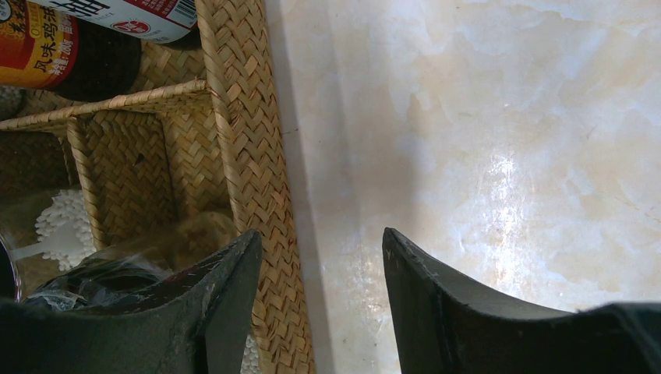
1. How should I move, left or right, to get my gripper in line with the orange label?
left
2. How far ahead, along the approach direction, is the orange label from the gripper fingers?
2.8 in
